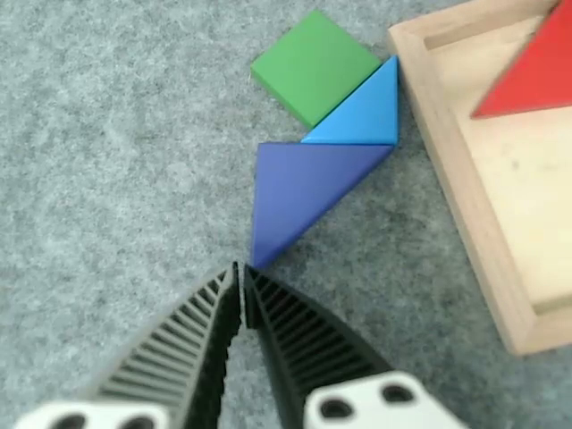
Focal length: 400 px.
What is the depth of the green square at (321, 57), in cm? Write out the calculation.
Real span ≈ 3.6 cm
Edges: (279, 100), (347, 33)
Span in pixels = √((347 − 279)² + (100 − 33)²) = 95 px
Depth = focal length × real span ÷ span in pixels = 400 × 3.6 ÷ 95 = 15.2 cm
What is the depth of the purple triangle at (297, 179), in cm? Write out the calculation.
Real span ≈ 3.3 cm
Edges: (265, 143), (326, 210)
Span in pixels = √((326 − 265)² + (210 − 143)²) = 91 px
Depth = focal length × real span ÷ span in pixels = 400 × 3.3 ÷ 91 = 14.5 cm
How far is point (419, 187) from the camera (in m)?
0.143
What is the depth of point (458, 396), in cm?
12.7
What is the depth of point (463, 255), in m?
0.136
